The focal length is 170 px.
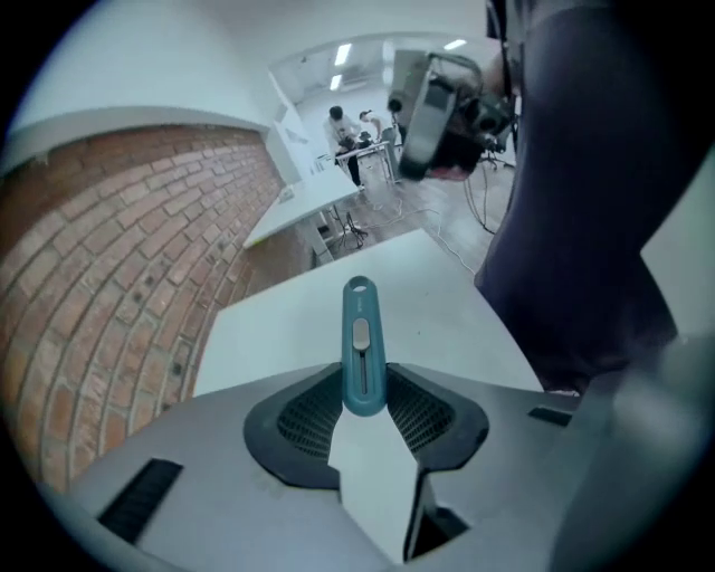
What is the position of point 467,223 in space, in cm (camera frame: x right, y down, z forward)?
(112.3, -63.3, 156.0)

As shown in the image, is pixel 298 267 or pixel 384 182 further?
pixel 384 182

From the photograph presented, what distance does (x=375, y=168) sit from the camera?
402.6 centimetres

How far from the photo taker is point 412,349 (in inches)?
7.63

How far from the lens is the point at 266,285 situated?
81.3cm

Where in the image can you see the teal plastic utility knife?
(360, 335)

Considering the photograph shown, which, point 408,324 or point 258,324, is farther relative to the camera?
point 258,324

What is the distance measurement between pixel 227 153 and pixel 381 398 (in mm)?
1342

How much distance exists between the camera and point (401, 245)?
327mm

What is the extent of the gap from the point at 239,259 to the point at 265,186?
0.858 m

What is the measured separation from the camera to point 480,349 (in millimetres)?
165

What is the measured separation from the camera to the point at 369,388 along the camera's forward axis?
0.098 meters

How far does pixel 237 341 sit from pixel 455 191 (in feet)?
9.205

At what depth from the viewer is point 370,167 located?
420.3 centimetres

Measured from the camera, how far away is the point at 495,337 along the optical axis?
0.543 ft

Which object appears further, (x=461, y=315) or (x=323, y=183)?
(x=323, y=183)

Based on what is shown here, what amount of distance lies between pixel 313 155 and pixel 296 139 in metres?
0.796

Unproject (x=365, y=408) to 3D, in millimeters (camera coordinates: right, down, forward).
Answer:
(3, 79, 92)
